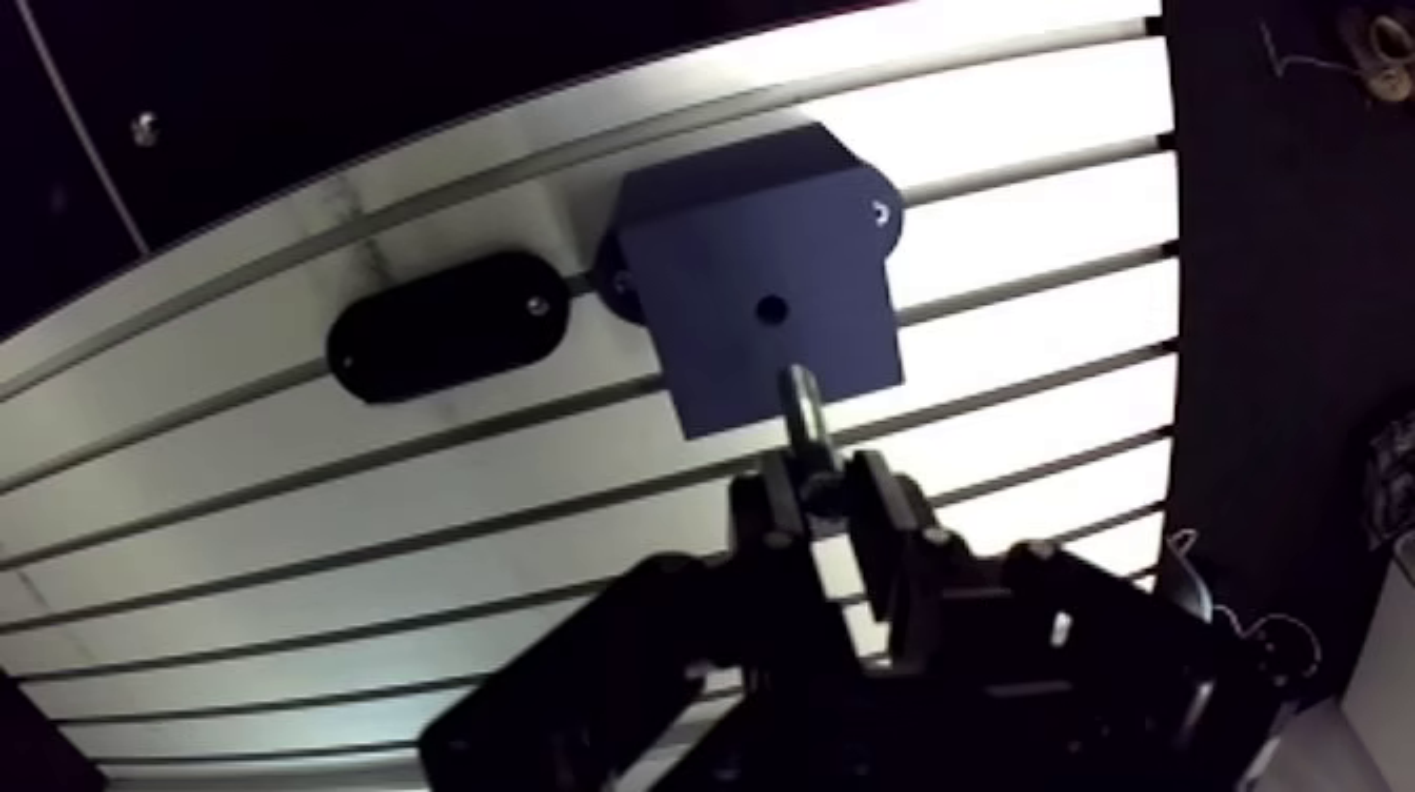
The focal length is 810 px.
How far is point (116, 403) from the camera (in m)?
0.326
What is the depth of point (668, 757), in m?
0.448
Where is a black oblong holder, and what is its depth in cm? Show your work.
Location: (468, 323)
Edges: (432, 275), (465, 382)
Size in the image = sqrt((465 - 432)^2 + (382 - 275)^2) = 112 px
Real size: about 4.4 cm
Distance from the camera = focal length * real size / size in the image = 810 * 4.4 / 112 = 31.8 cm
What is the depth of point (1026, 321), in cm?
32.2
